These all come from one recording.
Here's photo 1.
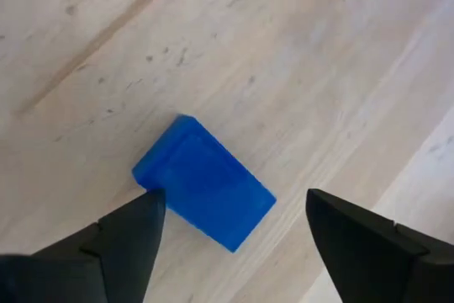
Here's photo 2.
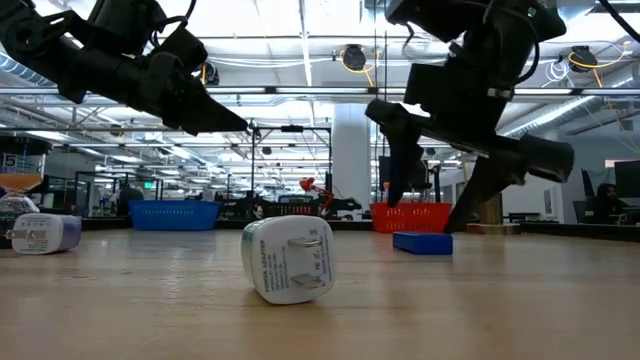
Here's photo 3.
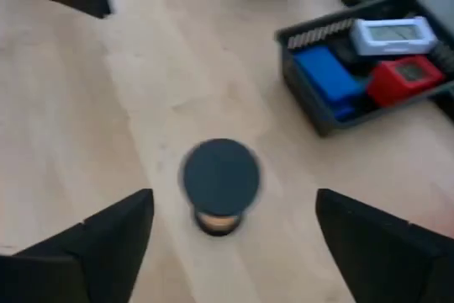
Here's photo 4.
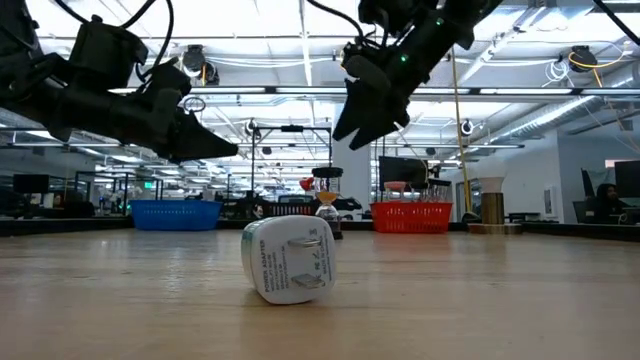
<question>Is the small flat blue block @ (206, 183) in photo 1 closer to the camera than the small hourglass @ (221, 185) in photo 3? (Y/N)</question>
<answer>Y</answer>
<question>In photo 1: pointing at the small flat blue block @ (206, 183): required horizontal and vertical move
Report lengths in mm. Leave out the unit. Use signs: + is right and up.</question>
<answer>-11, 2</answer>
